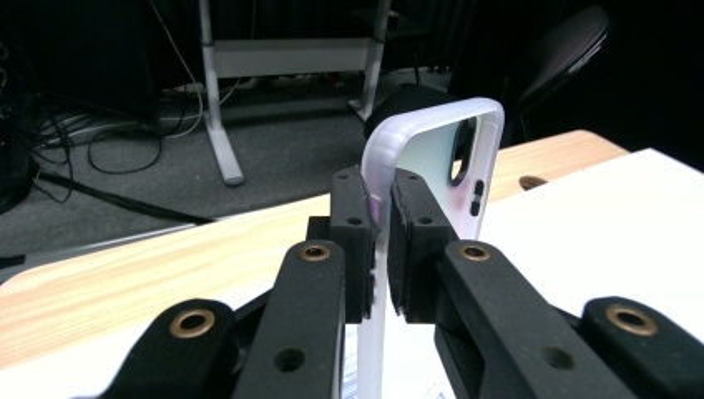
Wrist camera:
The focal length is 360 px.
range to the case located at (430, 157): 16.9 cm.
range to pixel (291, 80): 213.7 cm.
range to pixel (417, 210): 8.6 cm.
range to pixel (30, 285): 26.7 cm.
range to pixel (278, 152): 156.1 cm.
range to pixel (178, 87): 170.1 cm.
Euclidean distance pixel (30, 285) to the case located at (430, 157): 30.5 cm.
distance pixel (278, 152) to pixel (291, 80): 76.4 cm.
